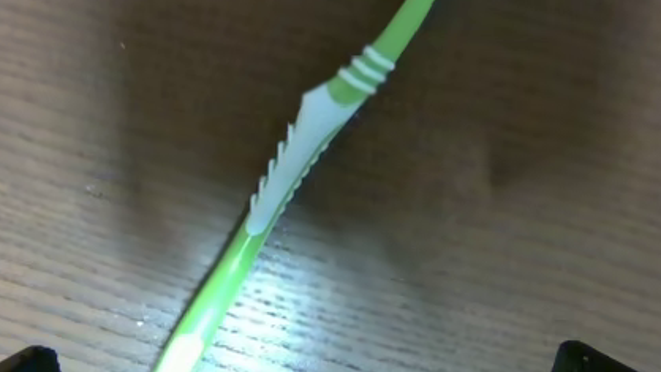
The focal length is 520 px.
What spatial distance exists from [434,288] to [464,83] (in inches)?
2.06

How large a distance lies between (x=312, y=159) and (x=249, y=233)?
0.03 metres

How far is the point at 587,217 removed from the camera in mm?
132

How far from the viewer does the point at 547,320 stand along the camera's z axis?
0.14m

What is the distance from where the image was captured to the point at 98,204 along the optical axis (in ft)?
0.43

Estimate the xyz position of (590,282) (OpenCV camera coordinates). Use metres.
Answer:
(0.066, 0.025, 0.135)

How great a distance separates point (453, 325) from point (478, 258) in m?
0.02

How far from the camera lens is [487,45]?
0.406 ft

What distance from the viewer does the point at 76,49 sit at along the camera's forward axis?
0.402 ft

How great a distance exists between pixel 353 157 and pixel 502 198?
0.126 ft

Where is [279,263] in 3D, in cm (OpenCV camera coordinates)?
(-1.4, 2.0, 13.4)

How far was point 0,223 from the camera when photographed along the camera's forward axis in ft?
0.43

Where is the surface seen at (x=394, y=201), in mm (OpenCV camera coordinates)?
(16, 4, 131)

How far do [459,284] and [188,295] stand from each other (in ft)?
0.23

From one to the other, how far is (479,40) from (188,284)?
0.10 m

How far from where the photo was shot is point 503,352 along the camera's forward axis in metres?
0.14

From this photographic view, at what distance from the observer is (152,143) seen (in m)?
0.13

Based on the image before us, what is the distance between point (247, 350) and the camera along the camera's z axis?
0.14 meters
